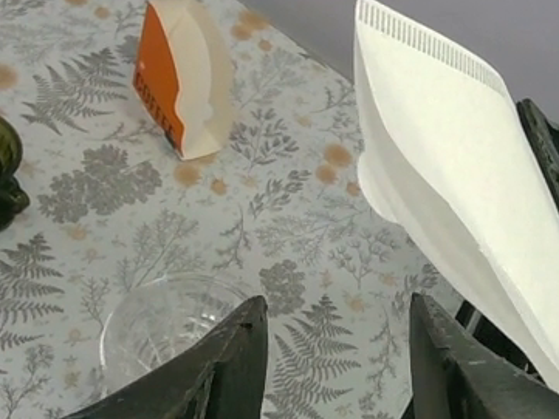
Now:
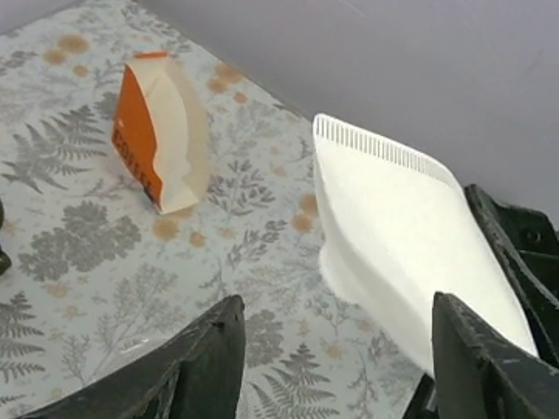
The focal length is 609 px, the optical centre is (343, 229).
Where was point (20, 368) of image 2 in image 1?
[39, 309]
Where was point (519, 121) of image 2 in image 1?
[555, 73]
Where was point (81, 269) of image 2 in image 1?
[100, 213]
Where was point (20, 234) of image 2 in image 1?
[40, 175]
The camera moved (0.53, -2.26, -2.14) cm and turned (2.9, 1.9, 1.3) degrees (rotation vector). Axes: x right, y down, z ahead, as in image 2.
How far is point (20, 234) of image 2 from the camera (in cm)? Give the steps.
In image 1: (40, 175)
Lens distortion: small
Corrected for the turn = (40, 175) rotated by (-2.9, -1.9, -1.3) degrees = (14, 212)
Disparity in y = 212 - 234 = -22 px
Pixels from centre = 212 - 229 = -17 px
Depth = (focal length * move down - pixels from centre * move ahead) / disparity = (609 * (-2.26) - (-17) * (-2.14)) / (-22) = (-1376.34 - 36.38) / (-22) = -1412.72 / (-22) = 64.2 cm
